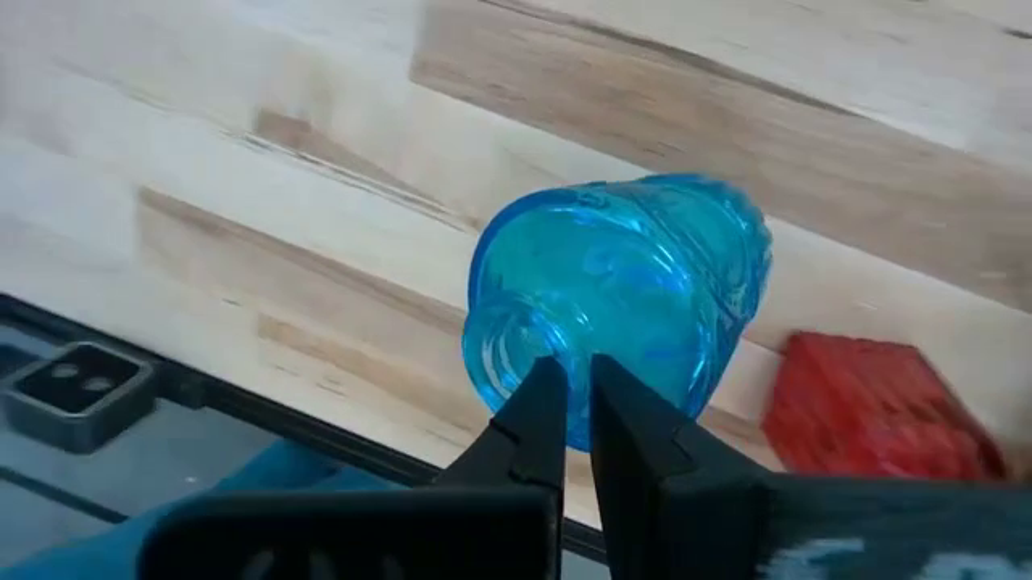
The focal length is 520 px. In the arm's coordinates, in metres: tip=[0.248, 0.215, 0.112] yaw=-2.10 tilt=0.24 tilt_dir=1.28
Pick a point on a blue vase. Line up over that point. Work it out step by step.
Blue vase: at (613, 298)
Going straight down, the gripper lands at: (618, 221)
Error right in the picture ≈ 0.005 m
Error up in the picture ≈ 0.012 m, ignoring height (the point only appears below the landing spot because of the viewpoint)
Picture right, in the arm's axes = (cos(yaw), sin(yaw)) = (cos(-2.10), sin(-2.10)) = (-0.505, -0.863)
Picture up, in the arm's axes = (-sin(yaw), cos(yaw)) = (0.863, -0.505)
Move = error right * picture right + error up * picture up = 0.005 * (-0.505, -0.863) + 0.012 * (0.863, -0.505) = (0.008, -0.010) m
Goal = tip + move = (0.248, 0.215) + (0.008, -0.010) = (0.256, 0.205) m
Distance to move = sqrt(0.008^2 + (-0.010)^2) = 0.013 m
Already lined up (within 0.02 m)? 0.013 < 0.02, so yes
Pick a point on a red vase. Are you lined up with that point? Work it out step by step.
Red vase: at (873, 410)
Going straight down, the gripper lands at: (618, 221)
Error right in the picture ≈ 0.094 m
Error up in the picture ≈ -0.049 m
Picture right, in the arm's axes = (cos(yaw), sin(yaw)) = (cos(-2.10), sin(-2.10)) = (-0.505, -0.863)
Picture up, in the arm's axes = (-sin(yaw), cos(yaw)) = (0.863, -0.505)
Move = error right * picture right + error up * picture up = 0.094 * (-0.505, -0.863) + (-0.049) * (0.863, -0.505) = (-0.090, -0.056) m
Goal = tip + move = (0.248, 0.215) + (-0.090, -0.056) = (0.158, 0.159) m
Distance to move = sqrt((-0.090)^2 + (-0.056)^2) = 0.106 m
Lined up (within 0.02 m)? 0.106 >= 0.02, so no
